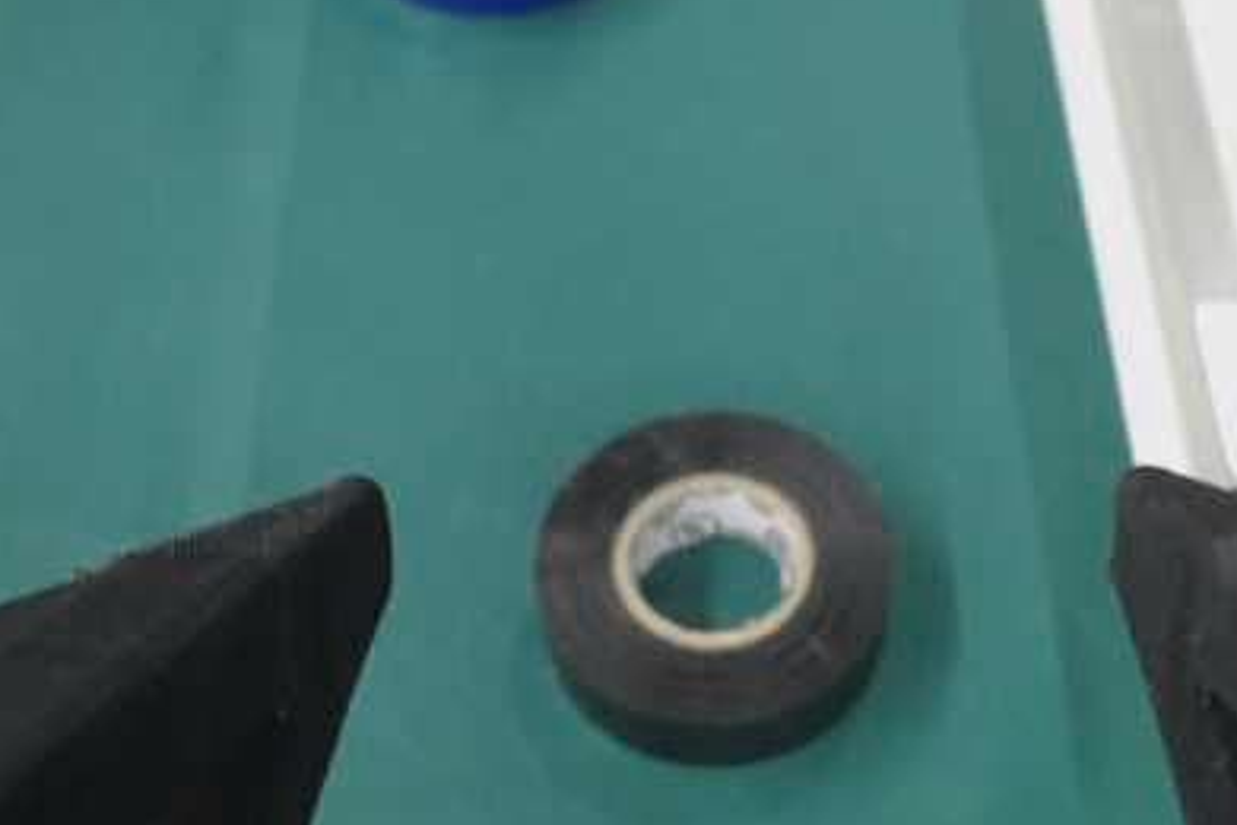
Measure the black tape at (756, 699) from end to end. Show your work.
Physical size ≈ 6.5 cm
Endpoints: (540, 588), (889, 588)
Size in pixels = 889 - 540 = 349 px
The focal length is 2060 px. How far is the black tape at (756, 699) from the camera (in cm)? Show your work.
Depth = focal length · physical size / size in pixels = 2060 · 6.5 / 349 = 38.4 cm
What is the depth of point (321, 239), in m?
0.45
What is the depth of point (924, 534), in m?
0.41
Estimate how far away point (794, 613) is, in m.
0.38
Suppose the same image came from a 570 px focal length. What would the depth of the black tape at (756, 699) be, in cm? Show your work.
Depth = focal length · physical size / size in pixels = 570 · 6.5 / 349 = 10.6 cm
